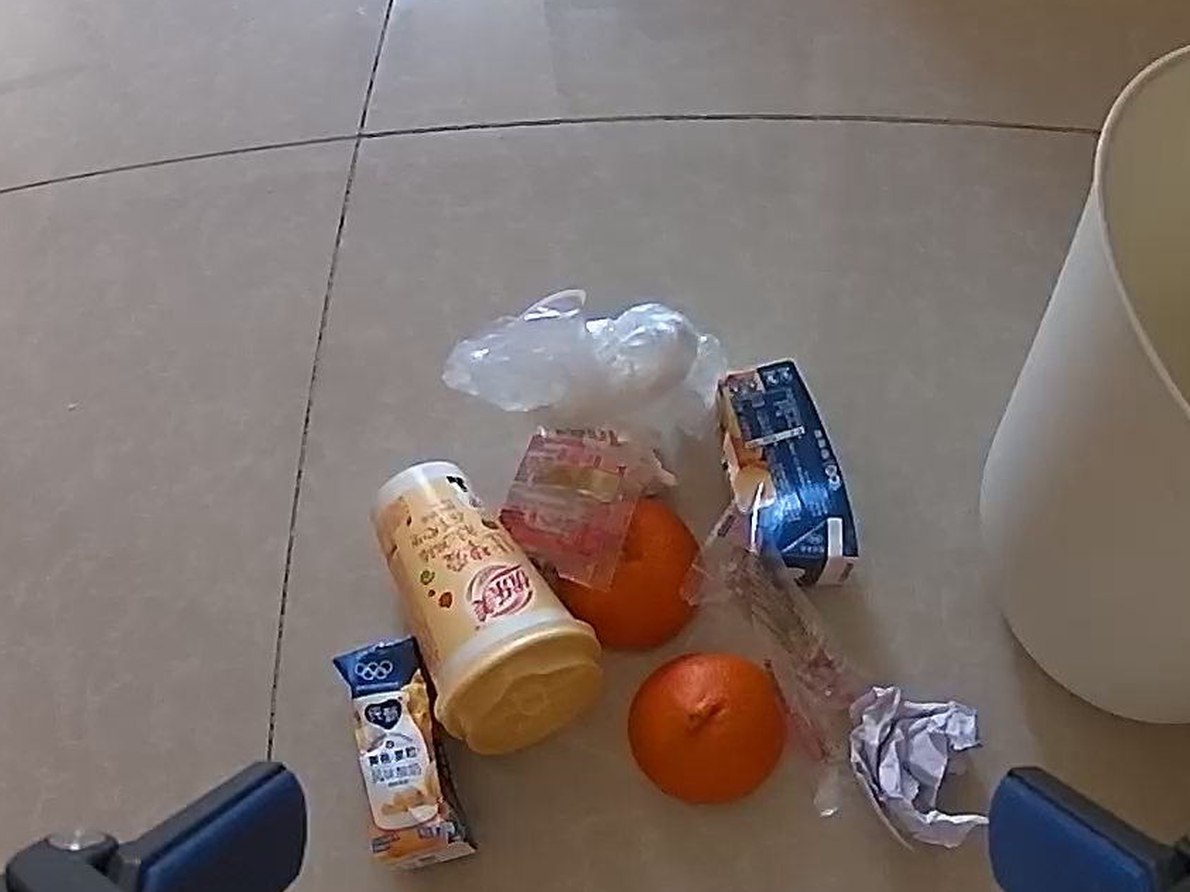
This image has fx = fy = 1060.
> To centre the blue juice carton seen at (783, 464) in a zoomed-in view, which direction should the image itself be dragged, left or right?
left
> If this photo were rotated 90 degrees counterclockwise, would the blue juice carton seen at (783, 464) end up nearer the top or bottom?
top
